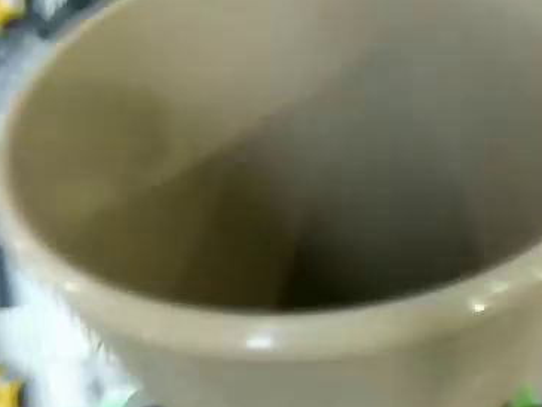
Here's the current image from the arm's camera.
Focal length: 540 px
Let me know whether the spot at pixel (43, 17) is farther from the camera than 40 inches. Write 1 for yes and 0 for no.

0

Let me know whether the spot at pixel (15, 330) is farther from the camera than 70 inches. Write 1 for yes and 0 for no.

0

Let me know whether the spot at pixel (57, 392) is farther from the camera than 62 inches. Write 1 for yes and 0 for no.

0

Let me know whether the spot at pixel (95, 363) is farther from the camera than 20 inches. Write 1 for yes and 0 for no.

1

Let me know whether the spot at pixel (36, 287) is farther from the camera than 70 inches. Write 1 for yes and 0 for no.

0

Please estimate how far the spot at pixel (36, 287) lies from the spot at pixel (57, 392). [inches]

Measured in 3D, the distance from the spot at pixel (36, 287) to the spot at pixel (57, 392) is 6.4 inches.

